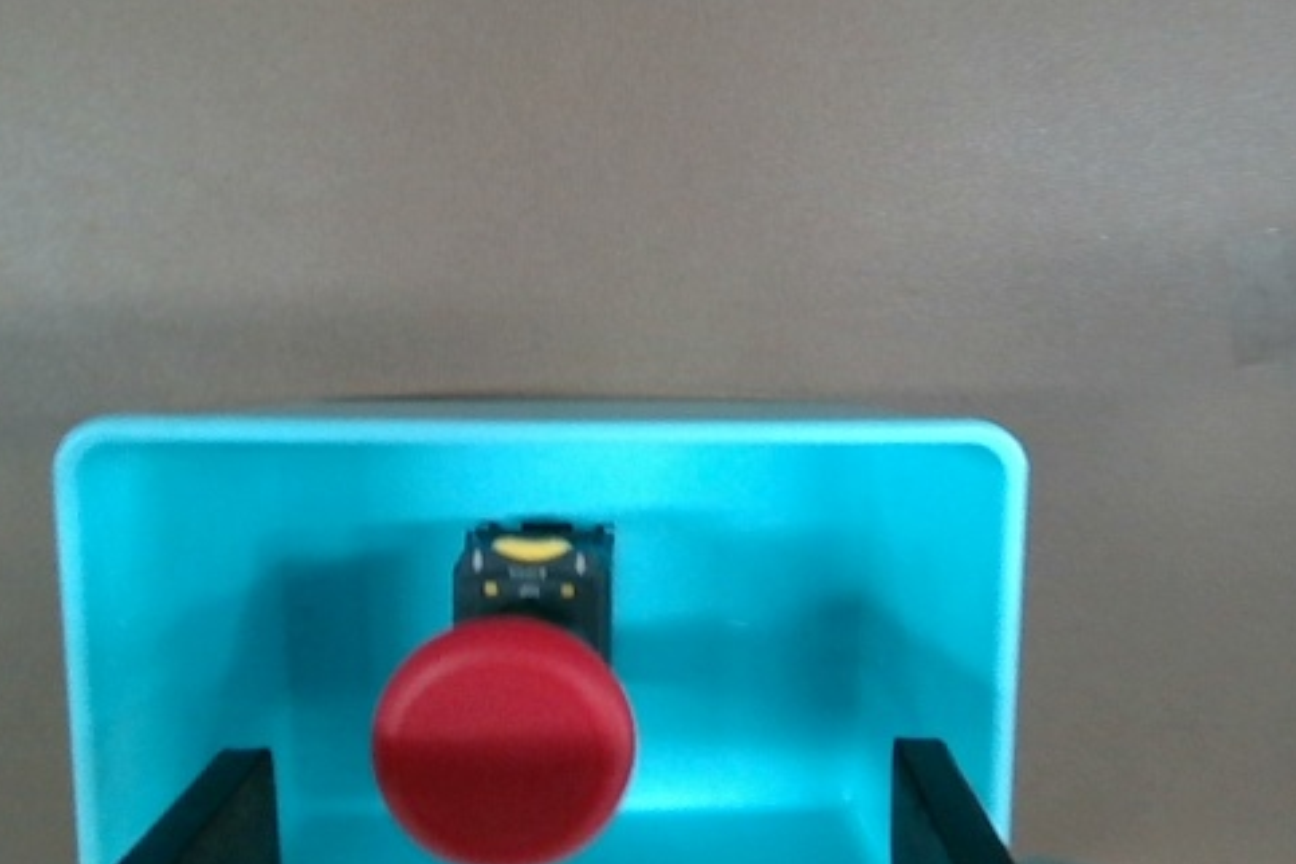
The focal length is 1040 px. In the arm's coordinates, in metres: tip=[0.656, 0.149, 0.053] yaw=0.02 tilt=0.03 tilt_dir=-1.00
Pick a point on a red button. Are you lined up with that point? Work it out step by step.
Red button: pixel (505, 739)
Going straight down, the gripper lands at: (589, 767)
Error right in the image ≈ -0.011 m
Error up in the image ≈ 0.014 m
Image right, in the arm's axes = (cos(yaw), sin(yaw)) = (cos(0.02), sin(0.02)) = (1.000, 0.020)
Image up, in the arm's axes = (-sin(yaw), cos(yaw)) = (-0.020, 1.000)
Move = error right × image right + error up × image up = -0.011 × (1.000, 0.020) + 0.014 × (-0.020, 1.000) = (-0.011, 0.014) m
Goal = tip + move = (0.656, 0.149) + (-0.011, 0.014) = (0.645, 0.163) m
Length of the move = √((-0.011)² + 0.014²) = 0.018 m
Lined up (within 0.02 m)? 0.018 < 0.02, so yes
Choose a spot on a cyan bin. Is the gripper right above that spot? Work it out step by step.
Cyan bin: pixel (140, 578)
Going straight down, the gripper lands at: (589, 767)
Error right in the image ≈ -0.071 m
Error up in the image ≈ 0.030 m
Image right, in the arm's axes = (cos(yaw), sin(yaw)) = (cos(0.02), sin(0.02)) = (1.000, 0.020)
Image up, in the arm's axes = (-sin(yaw), cos(yaw)) = (-0.020, 1.000)
Move = error right × image right + error up × image up = -0.071 × (1.000, 0.020) + 0.030 × (-0.020, 1.000) = (-0.072, 0.029) m
Goal = tip + move = (0.656, 0.149) + (-0.072, 0.029) = (0.584, 0.178) m
Length of the move = √((-0.072)² + 0.029²) = 0.078 m
Lined up (within 0.02 m)? 0.078 ≥ 0.02, so no
